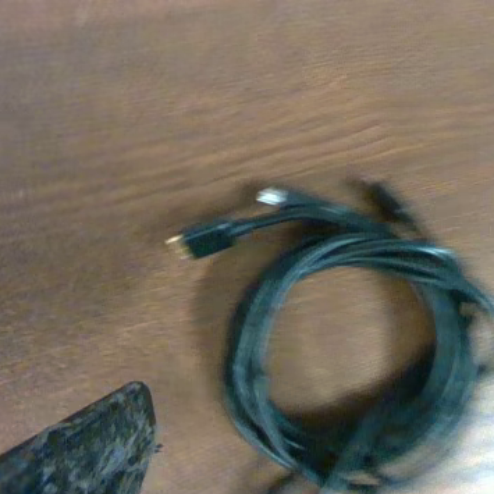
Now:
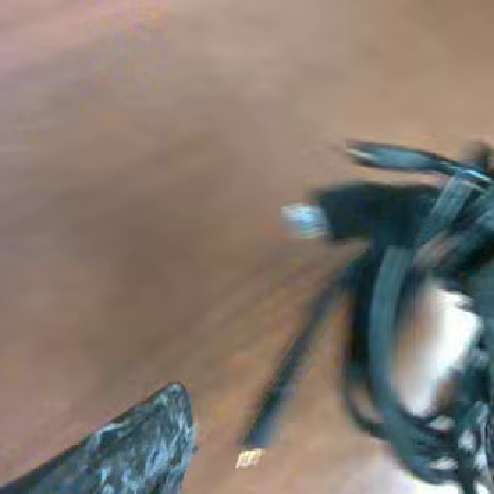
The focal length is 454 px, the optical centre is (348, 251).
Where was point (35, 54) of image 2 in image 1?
out of view
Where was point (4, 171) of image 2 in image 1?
[169, 122]
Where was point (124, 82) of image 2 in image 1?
[349, 36]
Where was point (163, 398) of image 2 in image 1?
on the gripper
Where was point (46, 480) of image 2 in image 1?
on the gripper
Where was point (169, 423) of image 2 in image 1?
on the gripper
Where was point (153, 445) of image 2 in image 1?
on the gripper
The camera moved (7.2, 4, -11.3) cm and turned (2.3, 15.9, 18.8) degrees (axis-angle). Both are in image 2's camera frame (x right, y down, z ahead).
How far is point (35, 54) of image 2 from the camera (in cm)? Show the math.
In image 1: out of view, so can't triangulate
Depth by eye ≈ 34.1 cm
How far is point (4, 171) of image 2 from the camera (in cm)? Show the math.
In image 1: (169, 122)
Lens distortion: small
Corrected for the turn = (169, 122) rotated by (-2.3, -15.9, -18.8) degrees = (-32, 218)
Shift in y = 218 - 171 = 47 px
Pixels from centre = 218 - 251 = -33 px
Depth = (focal length × move down - pixels from centre × move ahead) / shift = (454 × 4 - (-33) × (-11.3)) / 47 = (1816 - 372.9) / 47 = 1443.1 / 47 = 30.7 cm
